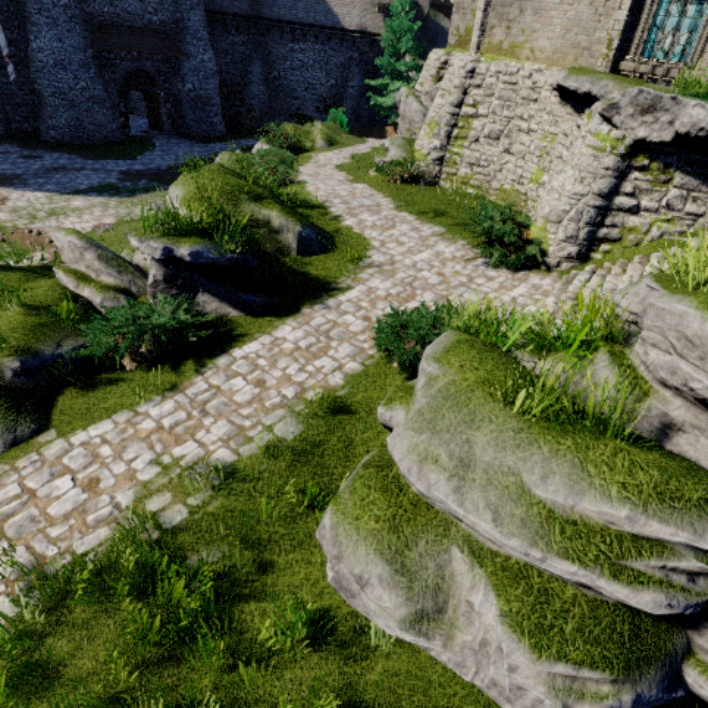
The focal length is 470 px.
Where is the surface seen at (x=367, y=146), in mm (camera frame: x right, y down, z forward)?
(910, -12023, 27125)

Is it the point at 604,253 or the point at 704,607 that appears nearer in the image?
the point at 704,607

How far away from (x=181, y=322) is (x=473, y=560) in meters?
6.58

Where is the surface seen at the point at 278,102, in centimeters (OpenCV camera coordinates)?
(-638, -2184, 4124)

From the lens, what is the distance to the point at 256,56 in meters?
39.2

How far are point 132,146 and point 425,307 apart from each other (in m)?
30.9

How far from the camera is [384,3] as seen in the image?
3479 cm

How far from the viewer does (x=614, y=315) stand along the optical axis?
18.5 ft

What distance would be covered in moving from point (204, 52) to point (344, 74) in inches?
429

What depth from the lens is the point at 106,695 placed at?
476 cm

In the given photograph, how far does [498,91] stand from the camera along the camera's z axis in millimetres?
16196

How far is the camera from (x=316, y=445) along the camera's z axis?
720 cm

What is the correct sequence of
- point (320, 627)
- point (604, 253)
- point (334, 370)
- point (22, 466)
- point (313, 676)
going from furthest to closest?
point (604, 253), point (334, 370), point (22, 466), point (320, 627), point (313, 676)

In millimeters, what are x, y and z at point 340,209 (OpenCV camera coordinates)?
(-369, -4418, 14398)

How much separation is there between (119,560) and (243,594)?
1.47 meters

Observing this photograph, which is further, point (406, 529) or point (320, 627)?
point (320, 627)

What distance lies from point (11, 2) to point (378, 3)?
76.8ft

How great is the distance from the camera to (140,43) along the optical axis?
104 feet

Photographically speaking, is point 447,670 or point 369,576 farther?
point 447,670

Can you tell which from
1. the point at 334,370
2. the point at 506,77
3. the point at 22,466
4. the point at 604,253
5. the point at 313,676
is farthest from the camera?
the point at 506,77

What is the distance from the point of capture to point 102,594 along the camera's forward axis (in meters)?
5.33

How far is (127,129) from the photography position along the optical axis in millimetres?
33795

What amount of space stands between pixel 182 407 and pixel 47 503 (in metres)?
2.10
